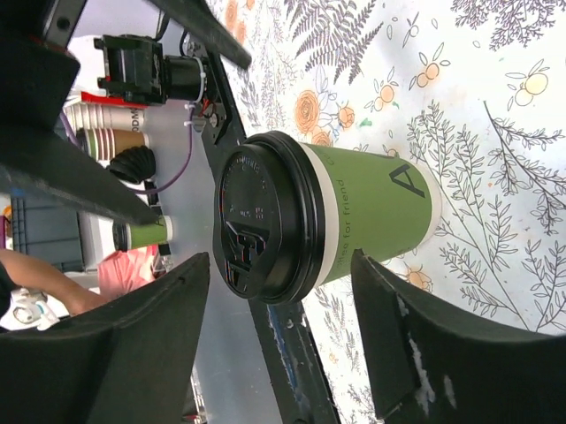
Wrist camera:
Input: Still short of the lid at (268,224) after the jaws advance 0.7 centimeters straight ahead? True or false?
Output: true
